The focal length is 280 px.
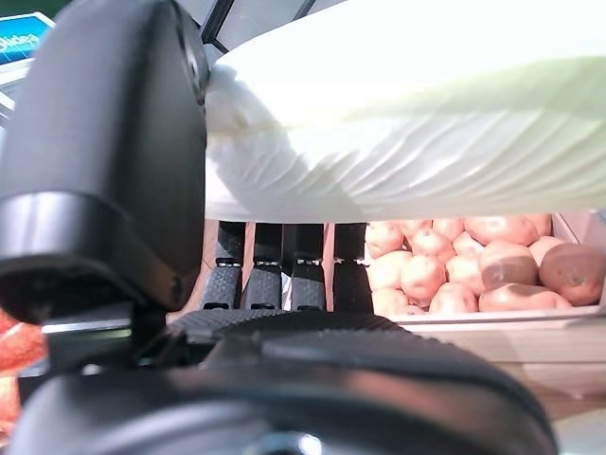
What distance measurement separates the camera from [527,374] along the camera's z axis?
289 millimetres

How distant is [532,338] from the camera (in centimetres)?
26.8

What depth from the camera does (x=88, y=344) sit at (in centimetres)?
4.8

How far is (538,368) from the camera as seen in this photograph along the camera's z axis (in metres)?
0.280

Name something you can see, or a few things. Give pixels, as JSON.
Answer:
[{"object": "cabbage", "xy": [406, 123]}]

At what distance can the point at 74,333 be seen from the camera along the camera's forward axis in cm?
4.8

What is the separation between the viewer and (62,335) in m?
0.048
